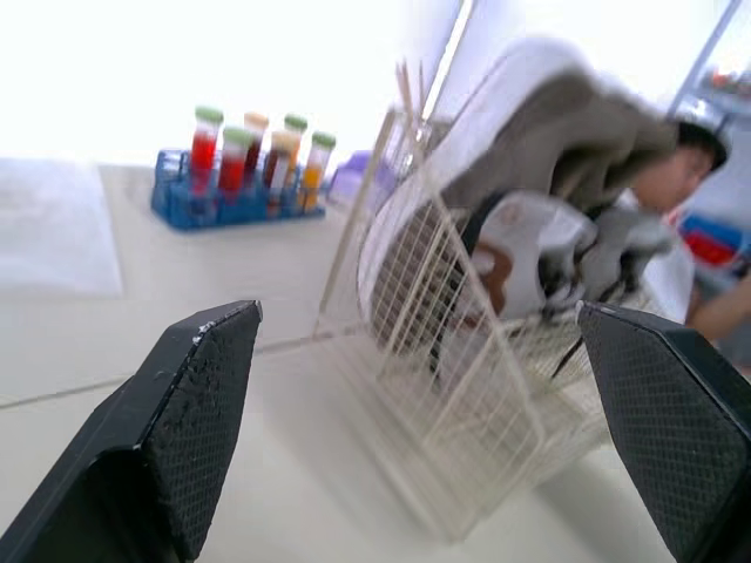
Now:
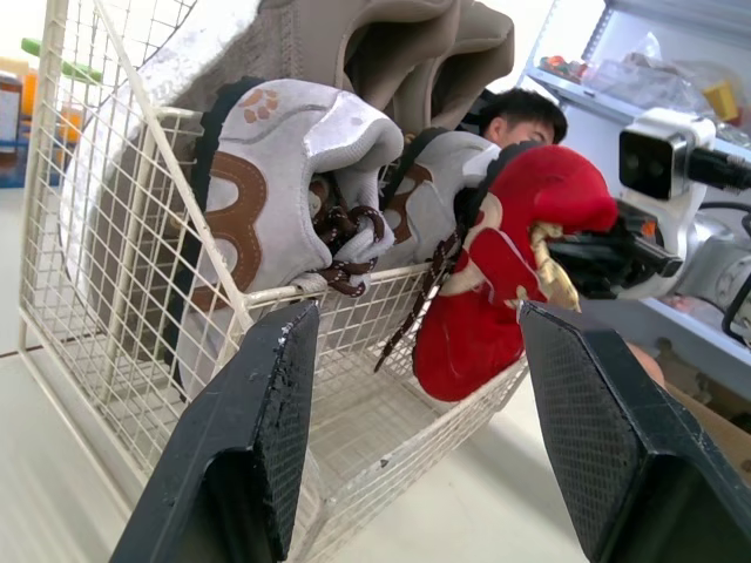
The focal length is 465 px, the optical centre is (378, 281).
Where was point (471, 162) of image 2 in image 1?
[632, 235]
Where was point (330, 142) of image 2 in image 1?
[552, 240]
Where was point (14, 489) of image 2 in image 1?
[334, 420]
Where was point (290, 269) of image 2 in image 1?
[521, 309]
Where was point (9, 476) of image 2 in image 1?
[330, 413]
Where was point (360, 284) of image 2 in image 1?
[557, 321]
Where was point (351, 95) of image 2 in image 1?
[564, 208]
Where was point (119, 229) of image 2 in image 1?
[408, 275]
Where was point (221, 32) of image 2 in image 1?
[471, 154]
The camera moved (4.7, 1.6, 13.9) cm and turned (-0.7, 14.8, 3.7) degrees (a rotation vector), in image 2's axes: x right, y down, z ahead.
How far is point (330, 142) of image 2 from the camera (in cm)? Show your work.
Match in image 1: (552, 240)
Lens distortion: small
With the camera's turn undone = (552, 240) rotated by (0.7, -14.8, -3.7) degrees = (422, 230)
Shift in x = 422 - 330 = 92 px
Pixels from centre = 422 - 378 = 44 px
Depth = (focal length * move right - pixels from centre * move ahead) / shift = (465 * 4.7 - 44 * 13.9) / 92 = (2185.5 - 611.6) / 92 = 1573.9 / 92 = 17.1 cm
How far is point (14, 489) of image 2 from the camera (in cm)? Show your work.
Match in image 1: (334, 420)
Lens distortion: small
With the camera's turn undone = (334, 420) rotated by (0.7, -14.8, -3.7) degrees = (217, 428)
Shift in x = 217 - 14 = 203 px
Pixels from centre = 217 - 378 = -161 px
Depth = (focal length * move right - pixels from centre * move ahead) / shift = (465 * 4.7 - (-161) * 13.9) / 203 = (2185.5 - (-2237.9)) / 203 = 4423.4 / 203 = 21.8 cm
